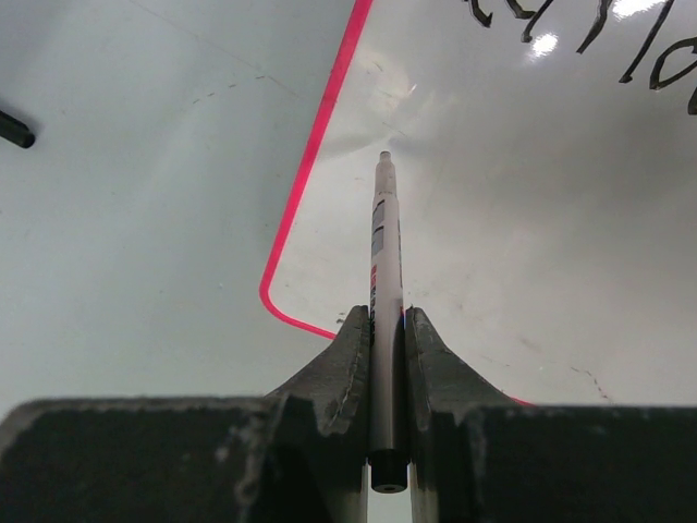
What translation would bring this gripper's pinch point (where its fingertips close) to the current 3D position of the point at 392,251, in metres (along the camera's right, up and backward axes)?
(0.001, 0.021, -0.003)

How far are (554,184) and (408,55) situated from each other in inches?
3.33

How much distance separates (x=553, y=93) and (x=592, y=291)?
0.11 m

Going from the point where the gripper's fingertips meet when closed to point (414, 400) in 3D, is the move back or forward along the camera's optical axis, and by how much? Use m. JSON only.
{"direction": "back", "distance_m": 0.058}

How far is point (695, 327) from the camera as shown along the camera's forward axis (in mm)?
239

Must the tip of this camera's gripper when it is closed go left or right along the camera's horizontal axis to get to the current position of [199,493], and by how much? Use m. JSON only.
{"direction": "left", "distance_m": 0.024}

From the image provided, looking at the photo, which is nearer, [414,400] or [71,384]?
[414,400]

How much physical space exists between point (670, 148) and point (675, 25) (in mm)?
48

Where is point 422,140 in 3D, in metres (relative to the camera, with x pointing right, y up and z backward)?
(0.032, 0.052, -0.199)

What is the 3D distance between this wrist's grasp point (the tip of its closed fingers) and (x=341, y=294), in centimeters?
12.7

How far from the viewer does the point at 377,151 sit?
8.16 inches

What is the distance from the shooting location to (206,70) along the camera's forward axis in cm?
32.4

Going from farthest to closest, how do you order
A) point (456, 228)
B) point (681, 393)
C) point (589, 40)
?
point (681, 393) → point (456, 228) → point (589, 40)

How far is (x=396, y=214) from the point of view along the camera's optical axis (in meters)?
0.17

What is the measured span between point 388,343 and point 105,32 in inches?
12.20

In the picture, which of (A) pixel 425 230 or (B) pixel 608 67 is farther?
(A) pixel 425 230

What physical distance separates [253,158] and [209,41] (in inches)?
3.28

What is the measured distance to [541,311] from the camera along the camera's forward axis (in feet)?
0.83

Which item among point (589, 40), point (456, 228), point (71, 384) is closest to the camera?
point (589, 40)

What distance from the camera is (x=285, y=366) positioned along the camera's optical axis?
0.32 meters

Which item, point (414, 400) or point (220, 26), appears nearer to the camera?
point (414, 400)

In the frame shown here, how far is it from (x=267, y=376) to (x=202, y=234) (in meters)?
0.10

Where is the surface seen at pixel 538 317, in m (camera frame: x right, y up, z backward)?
(0.108, -0.032, -0.257)

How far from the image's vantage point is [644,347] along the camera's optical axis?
0.26 m

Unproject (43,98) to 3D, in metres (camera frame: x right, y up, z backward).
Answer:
(-0.192, 0.103, -0.313)

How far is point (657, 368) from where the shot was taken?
0.876 feet

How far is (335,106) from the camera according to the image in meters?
0.20
